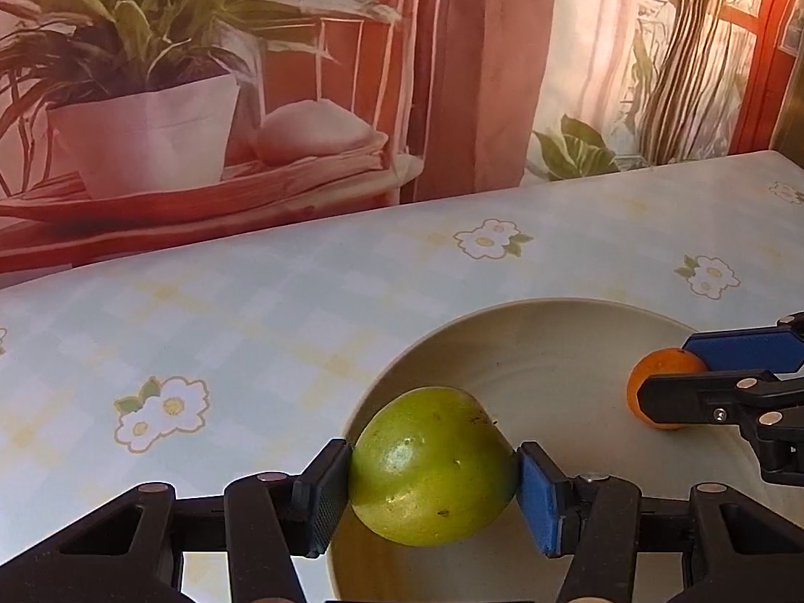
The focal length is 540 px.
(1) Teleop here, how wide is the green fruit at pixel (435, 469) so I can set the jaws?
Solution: 43 mm, roughly.
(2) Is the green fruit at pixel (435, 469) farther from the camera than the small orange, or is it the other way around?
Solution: The small orange, I'd say.
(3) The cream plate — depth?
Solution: I'd say 228 mm.
